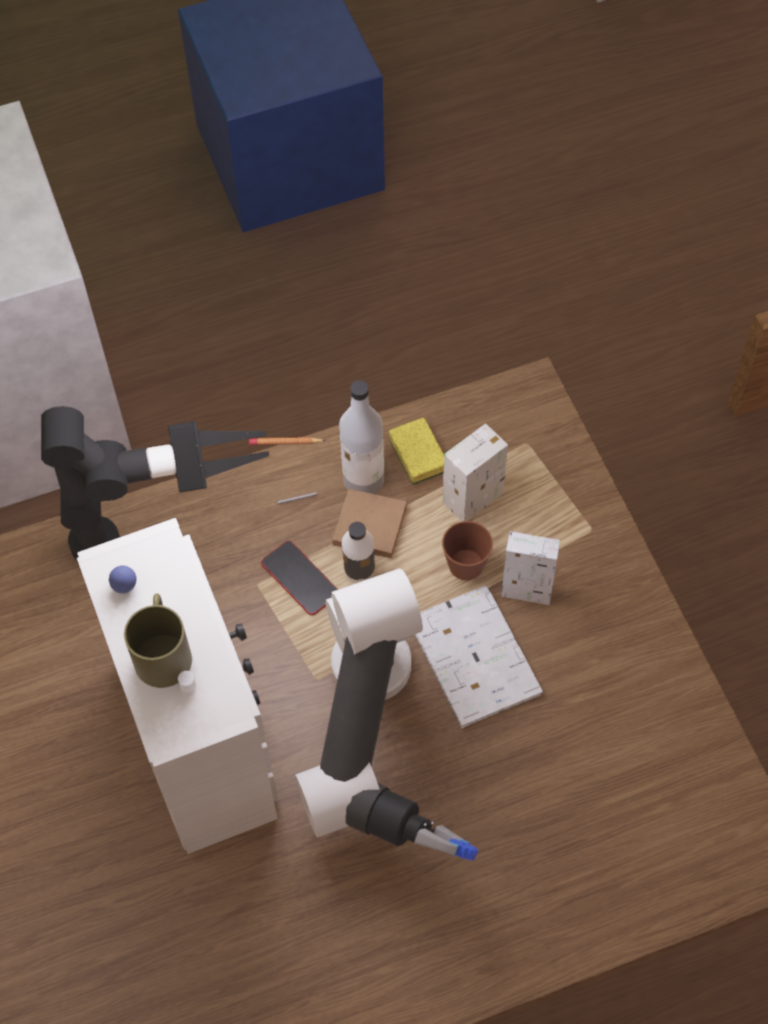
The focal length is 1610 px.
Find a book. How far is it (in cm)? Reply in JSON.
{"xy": [476, 657], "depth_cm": 279.1}
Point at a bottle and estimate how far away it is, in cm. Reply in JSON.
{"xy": [362, 443], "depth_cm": 280.8}
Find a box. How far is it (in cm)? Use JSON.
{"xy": [530, 568], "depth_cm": 274.9}
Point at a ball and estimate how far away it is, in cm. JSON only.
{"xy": [122, 579], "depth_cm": 239.3}
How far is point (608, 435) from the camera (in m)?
4.062
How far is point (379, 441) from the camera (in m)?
2.835
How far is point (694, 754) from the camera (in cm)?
271.2
